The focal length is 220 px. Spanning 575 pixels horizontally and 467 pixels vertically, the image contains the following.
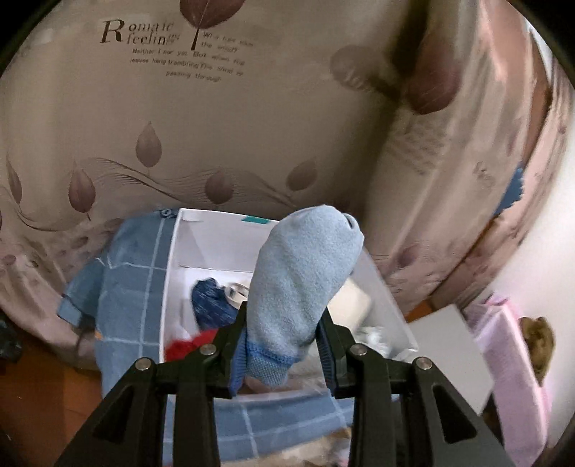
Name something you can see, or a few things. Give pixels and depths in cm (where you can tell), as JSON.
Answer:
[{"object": "rolled light blue garment", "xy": [302, 284], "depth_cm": 9.7}, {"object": "open white shoe box", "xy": [173, 287]}]

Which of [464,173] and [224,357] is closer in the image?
[224,357]

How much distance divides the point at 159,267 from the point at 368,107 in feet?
1.402

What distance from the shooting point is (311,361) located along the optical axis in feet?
0.564

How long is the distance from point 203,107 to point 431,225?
1.709 ft

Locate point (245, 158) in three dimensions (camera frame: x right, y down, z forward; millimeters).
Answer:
(-66, -158, 365)

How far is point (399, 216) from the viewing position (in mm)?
324

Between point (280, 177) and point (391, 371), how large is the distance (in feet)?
1.278

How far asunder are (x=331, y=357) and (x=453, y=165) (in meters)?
0.477

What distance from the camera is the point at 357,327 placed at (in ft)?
1.016

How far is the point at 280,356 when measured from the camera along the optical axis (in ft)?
0.317

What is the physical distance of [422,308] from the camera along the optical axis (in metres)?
1.336

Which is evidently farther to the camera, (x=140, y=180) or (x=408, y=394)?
(x=140, y=180)

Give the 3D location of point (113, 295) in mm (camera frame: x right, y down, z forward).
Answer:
(-243, 69, 242)

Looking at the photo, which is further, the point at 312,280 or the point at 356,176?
the point at 356,176

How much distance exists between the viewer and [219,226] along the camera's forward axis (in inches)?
11.76

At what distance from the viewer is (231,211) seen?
470 millimetres

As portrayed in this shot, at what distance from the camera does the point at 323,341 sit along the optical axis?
0.291ft
